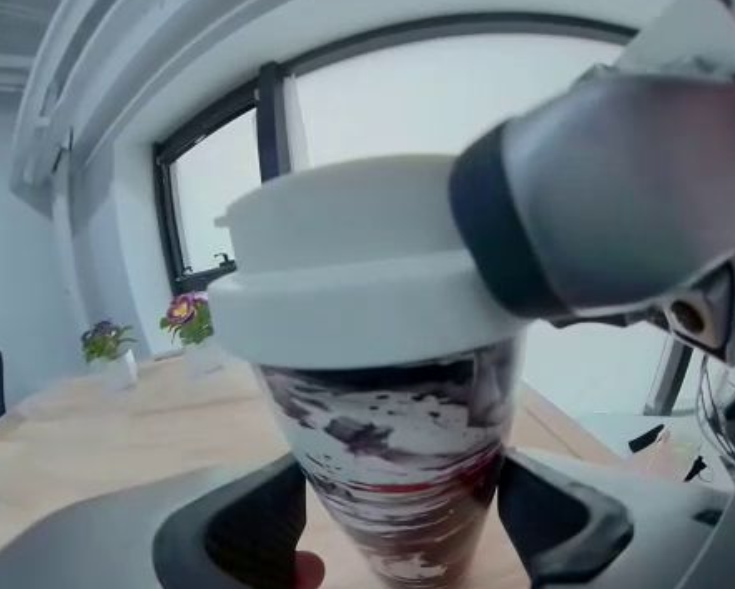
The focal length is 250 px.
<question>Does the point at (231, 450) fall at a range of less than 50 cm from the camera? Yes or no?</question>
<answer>yes</answer>
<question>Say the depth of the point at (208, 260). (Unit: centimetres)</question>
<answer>136.4 cm.</answer>
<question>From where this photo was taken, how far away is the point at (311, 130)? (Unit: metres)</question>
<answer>It's roughly 1.004 m from the lens.</answer>
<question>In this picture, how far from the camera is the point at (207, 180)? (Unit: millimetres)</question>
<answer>About 1232 mm from the camera.</answer>
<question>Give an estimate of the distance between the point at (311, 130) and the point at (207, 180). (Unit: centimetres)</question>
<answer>My estimate is 66.4 cm.</answer>
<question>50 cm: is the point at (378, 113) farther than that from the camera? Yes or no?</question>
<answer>yes</answer>
